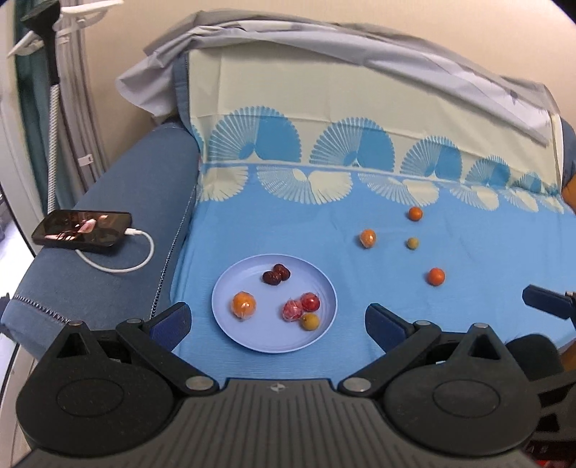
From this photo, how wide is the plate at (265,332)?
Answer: 20.2 cm
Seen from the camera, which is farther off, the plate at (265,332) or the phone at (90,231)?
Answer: The plate
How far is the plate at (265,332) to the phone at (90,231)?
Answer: 29.8 cm
